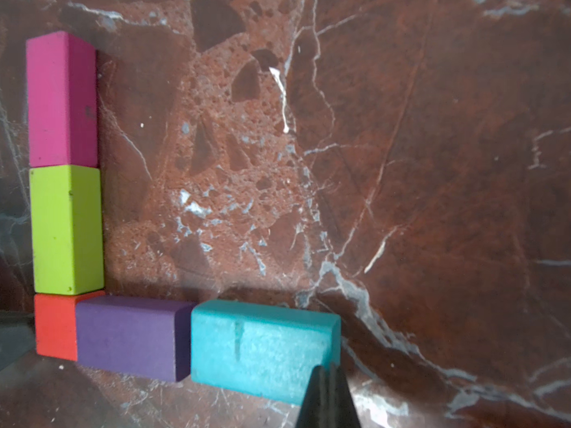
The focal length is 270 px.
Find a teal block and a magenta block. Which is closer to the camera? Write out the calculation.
Teal block: at (259, 348), depth ≈ 10.3 cm
Magenta block: at (62, 58), depth ≈ 13.2 cm
Depths: 10.3 < 13.2
Closer: teal block
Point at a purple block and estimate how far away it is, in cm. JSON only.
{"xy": [132, 333], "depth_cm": 12.3}
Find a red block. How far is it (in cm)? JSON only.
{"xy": [56, 307], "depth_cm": 13.7}
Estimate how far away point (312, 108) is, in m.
0.112
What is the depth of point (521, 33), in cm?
9.1
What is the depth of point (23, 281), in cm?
16.7
